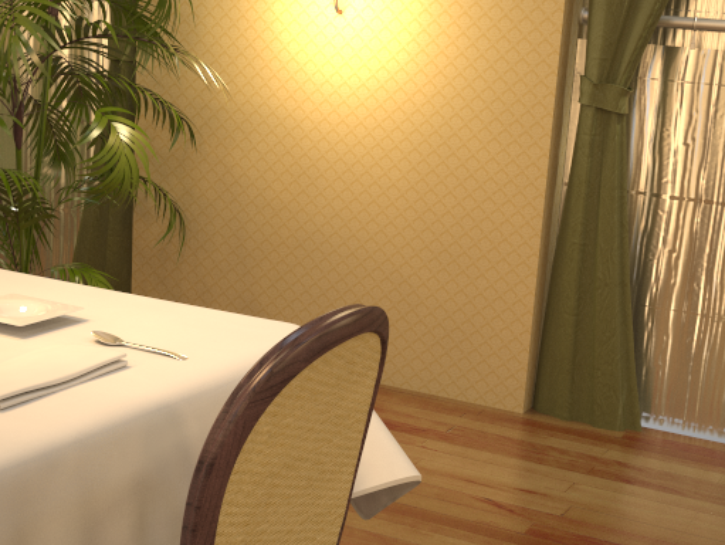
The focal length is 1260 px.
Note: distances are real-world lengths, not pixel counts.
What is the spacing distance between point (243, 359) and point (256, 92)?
270 cm

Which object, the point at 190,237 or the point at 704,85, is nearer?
the point at 704,85

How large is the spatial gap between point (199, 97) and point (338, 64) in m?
0.59

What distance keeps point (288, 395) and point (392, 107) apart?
298 cm

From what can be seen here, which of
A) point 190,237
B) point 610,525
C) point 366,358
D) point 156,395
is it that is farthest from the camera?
point 190,237

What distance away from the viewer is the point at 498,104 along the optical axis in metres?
4.15

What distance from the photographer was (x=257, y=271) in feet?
15.3

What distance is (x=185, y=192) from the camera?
4.77 metres

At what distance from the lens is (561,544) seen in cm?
321

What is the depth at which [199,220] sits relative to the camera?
476cm

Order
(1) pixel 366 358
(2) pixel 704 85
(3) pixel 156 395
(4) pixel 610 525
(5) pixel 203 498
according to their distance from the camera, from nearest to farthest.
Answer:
1. (5) pixel 203 498
2. (1) pixel 366 358
3. (3) pixel 156 395
4. (4) pixel 610 525
5. (2) pixel 704 85

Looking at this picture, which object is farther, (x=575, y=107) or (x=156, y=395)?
(x=575, y=107)

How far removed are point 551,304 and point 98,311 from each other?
2.29 meters

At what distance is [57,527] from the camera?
1.57 m

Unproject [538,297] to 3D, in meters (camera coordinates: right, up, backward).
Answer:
(0.59, -0.08, -4.23)

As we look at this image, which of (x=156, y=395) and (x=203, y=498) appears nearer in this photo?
(x=203, y=498)

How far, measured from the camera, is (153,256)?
488 cm

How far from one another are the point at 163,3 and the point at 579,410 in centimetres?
190

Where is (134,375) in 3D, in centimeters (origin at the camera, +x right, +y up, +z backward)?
(-34, -15, -186)

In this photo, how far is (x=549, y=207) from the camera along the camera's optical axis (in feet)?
13.7

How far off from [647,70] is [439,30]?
69cm

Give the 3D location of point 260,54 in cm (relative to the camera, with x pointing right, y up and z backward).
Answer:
(-36, 77, -453)

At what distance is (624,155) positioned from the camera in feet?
13.3
